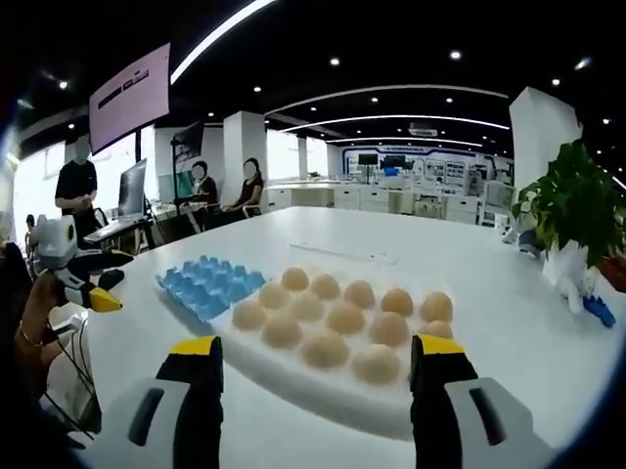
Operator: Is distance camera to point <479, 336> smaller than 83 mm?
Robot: No
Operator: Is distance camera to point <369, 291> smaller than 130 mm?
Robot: No
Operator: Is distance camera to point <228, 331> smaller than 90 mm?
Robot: No
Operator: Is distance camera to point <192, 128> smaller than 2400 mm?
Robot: Yes
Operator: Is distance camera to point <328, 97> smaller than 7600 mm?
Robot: Yes
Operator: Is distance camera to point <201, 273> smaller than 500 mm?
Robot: Yes
